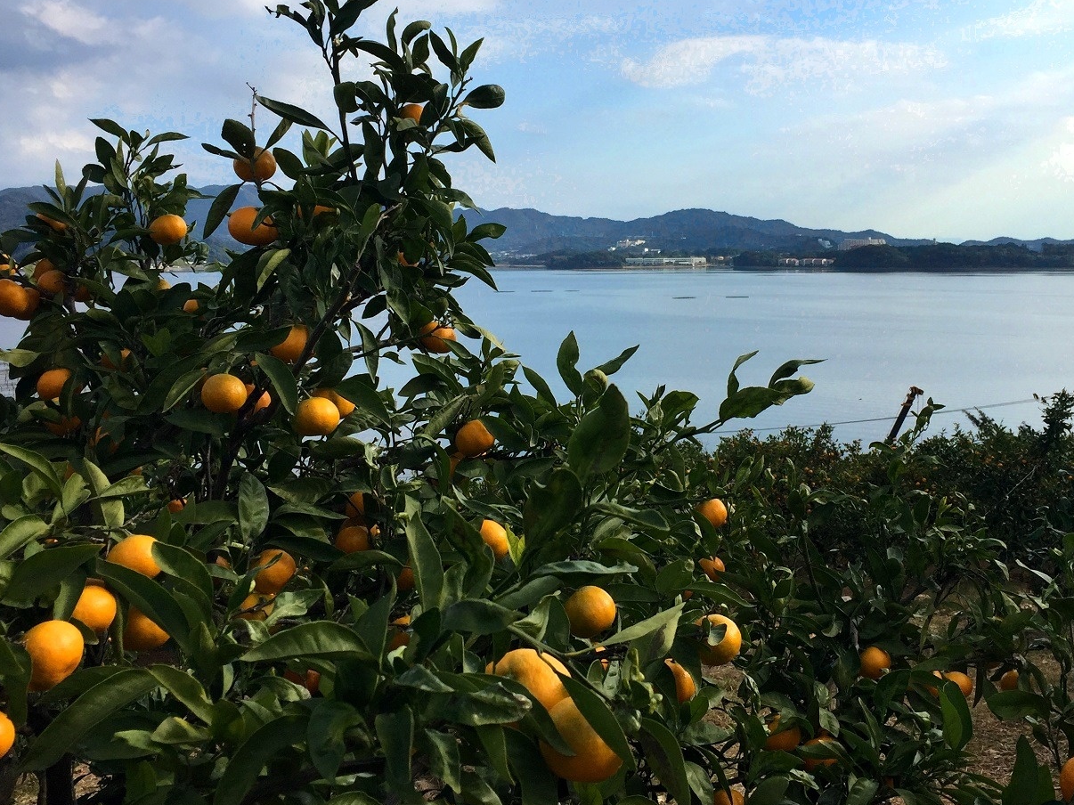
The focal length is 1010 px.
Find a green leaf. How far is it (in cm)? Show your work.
Pixel: (85, 716)
Endpoints: (21, 766), (147, 670)
Size in pixels = √((147 − 21)² + (766 − 670)²) = 158 px
Actual size ≈ 11.0 cm
Depth = focal length × actual size ÷ size in pixels = 1010 × 11.0 ÷ 158 = 70.3 cm
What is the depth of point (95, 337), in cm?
89.7
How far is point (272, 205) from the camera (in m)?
0.862
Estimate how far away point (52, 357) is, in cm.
90.8
